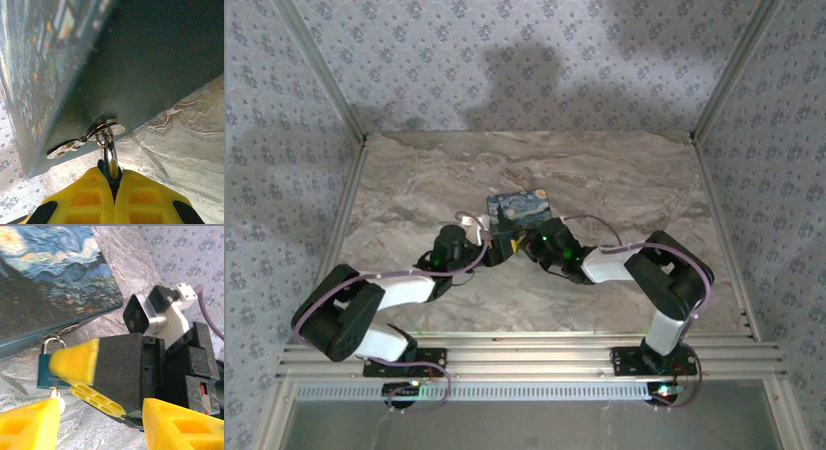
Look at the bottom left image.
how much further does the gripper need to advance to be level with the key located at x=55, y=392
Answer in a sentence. Counting only the direction the gripper points, the key located at x=55, y=392 is ahead of the jaw tips by 0.032 m.
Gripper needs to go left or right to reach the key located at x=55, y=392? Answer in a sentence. The lateral correction needed for the key located at x=55, y=392 is to the left.
